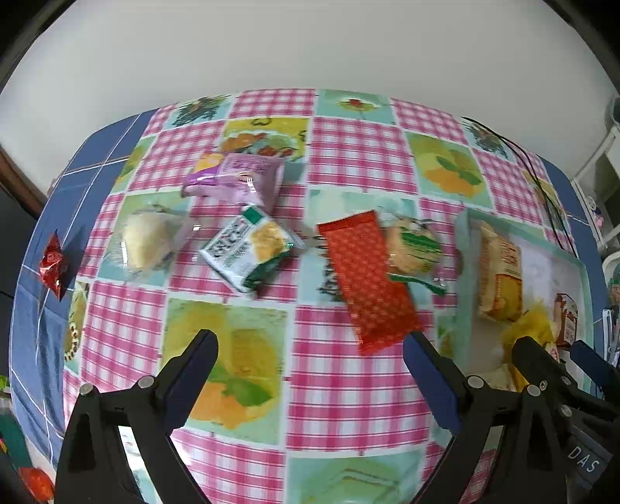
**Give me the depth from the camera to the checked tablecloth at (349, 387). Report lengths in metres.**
0.169

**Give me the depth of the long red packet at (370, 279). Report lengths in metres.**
0.191

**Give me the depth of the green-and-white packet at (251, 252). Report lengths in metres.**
0.184

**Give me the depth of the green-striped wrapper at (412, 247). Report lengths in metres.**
0.185

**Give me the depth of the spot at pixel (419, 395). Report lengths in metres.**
0.164

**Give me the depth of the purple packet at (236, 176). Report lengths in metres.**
0.200

